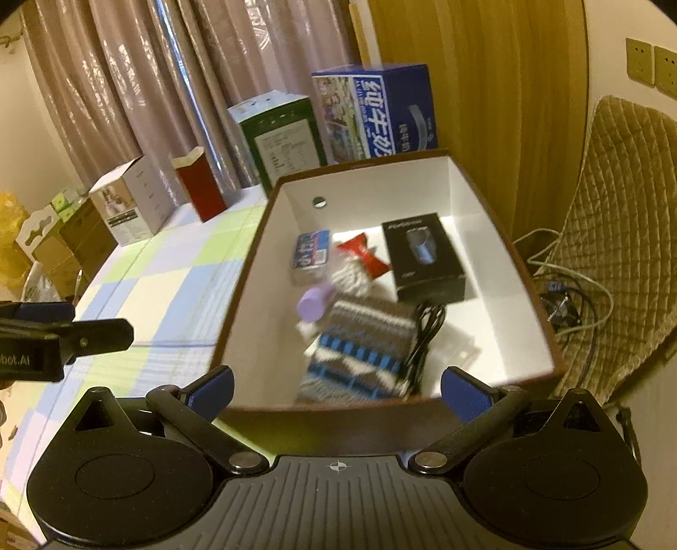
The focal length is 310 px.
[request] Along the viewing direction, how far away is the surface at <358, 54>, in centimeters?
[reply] around 109.3 cm
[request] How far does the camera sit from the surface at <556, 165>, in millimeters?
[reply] around 616 mm
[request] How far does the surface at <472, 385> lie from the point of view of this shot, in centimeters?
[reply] around 10.4 cm
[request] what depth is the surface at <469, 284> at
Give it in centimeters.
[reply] around 36.9 cm
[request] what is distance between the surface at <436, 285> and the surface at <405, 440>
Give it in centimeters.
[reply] around 17.2 cm
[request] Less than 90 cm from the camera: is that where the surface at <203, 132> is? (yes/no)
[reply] no
